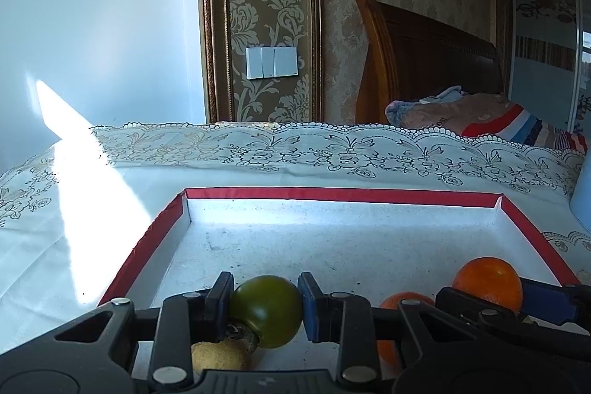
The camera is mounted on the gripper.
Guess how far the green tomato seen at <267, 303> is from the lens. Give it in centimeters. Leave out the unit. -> 12.1
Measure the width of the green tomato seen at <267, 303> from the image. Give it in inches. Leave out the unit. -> 1.2
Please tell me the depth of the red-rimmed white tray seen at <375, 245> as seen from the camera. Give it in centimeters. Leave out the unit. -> 25.7
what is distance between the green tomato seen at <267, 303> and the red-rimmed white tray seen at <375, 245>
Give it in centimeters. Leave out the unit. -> 16.3
